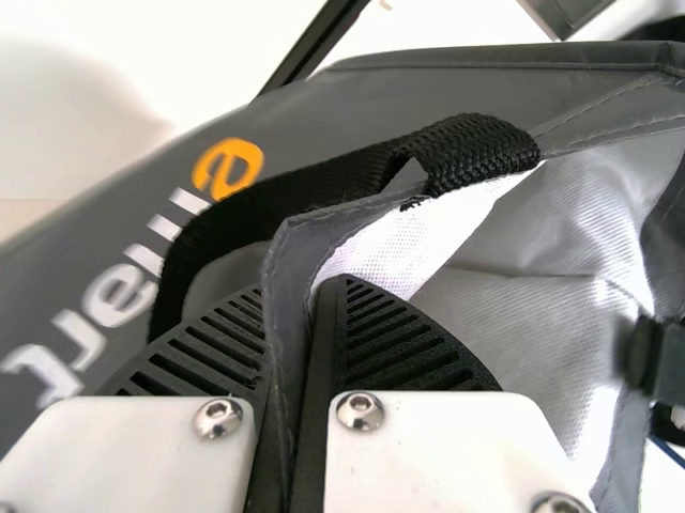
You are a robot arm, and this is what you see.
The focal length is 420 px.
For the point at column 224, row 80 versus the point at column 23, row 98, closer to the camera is the point at column 23, row 98.
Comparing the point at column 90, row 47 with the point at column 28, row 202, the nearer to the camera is the point at column 90, row 47.
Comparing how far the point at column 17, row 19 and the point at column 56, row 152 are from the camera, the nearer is the point at column 17, row 19.
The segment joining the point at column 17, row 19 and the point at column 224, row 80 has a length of 15.9 cm.
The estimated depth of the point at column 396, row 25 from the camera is 42.1 cm.
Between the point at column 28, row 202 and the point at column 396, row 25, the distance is 42.3 cm.
